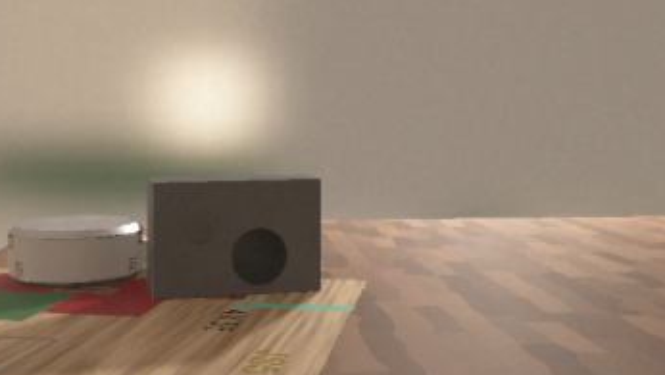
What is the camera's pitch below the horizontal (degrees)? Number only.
5

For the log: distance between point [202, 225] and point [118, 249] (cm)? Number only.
6.8

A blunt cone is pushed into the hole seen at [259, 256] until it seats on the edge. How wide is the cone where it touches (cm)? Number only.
3.3

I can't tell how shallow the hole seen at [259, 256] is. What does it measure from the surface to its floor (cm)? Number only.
3.2

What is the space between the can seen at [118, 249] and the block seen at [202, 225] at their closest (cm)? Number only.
2.0

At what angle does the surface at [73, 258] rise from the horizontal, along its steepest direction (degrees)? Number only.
90

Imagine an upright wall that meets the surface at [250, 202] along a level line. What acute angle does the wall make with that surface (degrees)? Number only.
0

